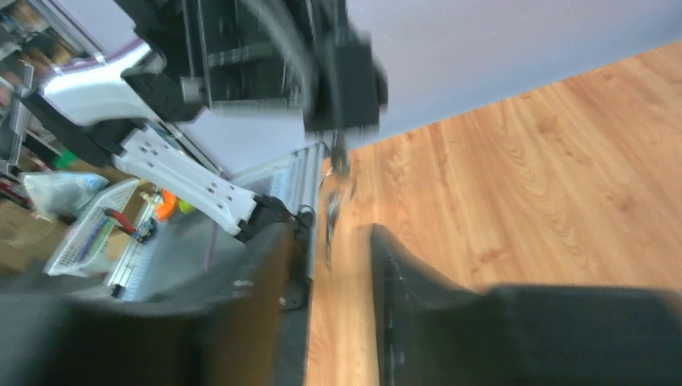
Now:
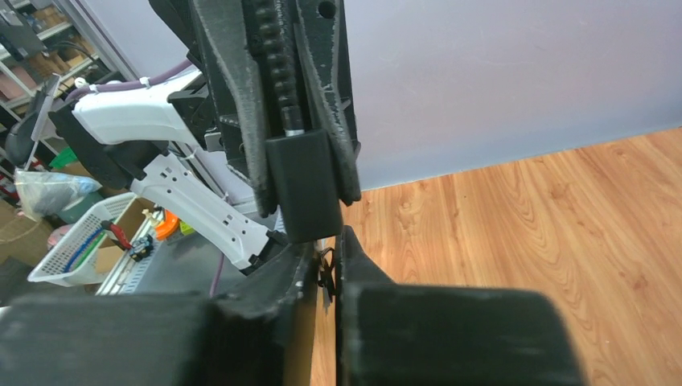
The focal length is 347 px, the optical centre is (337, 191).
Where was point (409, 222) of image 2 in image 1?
[399, 173]
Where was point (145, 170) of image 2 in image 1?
[123, 146]
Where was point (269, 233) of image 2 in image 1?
[256, 198]
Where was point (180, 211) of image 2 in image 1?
[166, 183]
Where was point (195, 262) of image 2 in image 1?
[197, 237]
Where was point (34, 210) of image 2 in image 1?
[47, 211]
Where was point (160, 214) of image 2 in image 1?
[161, 197]
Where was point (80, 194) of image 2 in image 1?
[89, 191]
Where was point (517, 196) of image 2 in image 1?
[505, 135]
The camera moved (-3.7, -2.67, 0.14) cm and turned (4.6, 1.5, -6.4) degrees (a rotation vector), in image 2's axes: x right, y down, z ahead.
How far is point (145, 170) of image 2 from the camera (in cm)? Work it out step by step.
Match in image 1: (123, 146)
Lens distortion: small
Corrected for the turn = (123, 146) rotated by (-4.6, -1.5, 6.4) degrees = (117, 149)
Disparity in x = 117 - 145 = -28 px
Pixels from centre = 117 - 337 = -220 px
Depth = (focal length * move right - pixels from centre * move ahead) / disparity = (347 * (-3.7) - (-220) * 0.14) / (-28) = (-1283.9 - (-30.8)) / (-28) = -1253.1 / (-28) = 44.8 cm
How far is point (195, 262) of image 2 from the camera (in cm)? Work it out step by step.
Match in image 1: (197, 237)
Lens distortion: small
Corrected for the turn = (197, 237) rotated by (-4.6, -1.5, 6.4) degrees = (179, 249)
Disparity in x = 179 - 195 = -16 px
Pixels from centre = 179 - 337 = -158 px
Depth = (focal length * move right - pixels from centre * move ahead) / disparity = (347 * (-3.7) - (-158) * 0.14) / (-16) = (-1283.9 - (-22.12)) / (-16) = -1261.78 / (-16) = 78.9 cm
